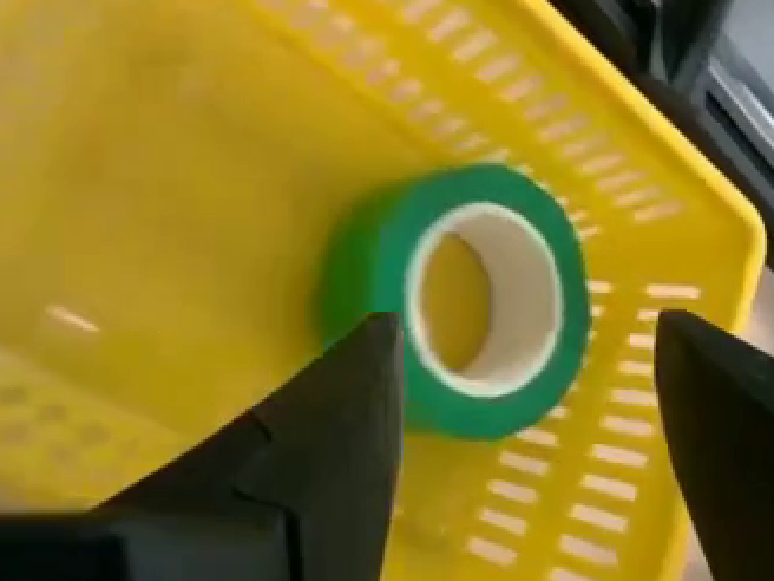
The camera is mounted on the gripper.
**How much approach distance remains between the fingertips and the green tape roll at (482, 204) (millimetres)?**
72mm forward.

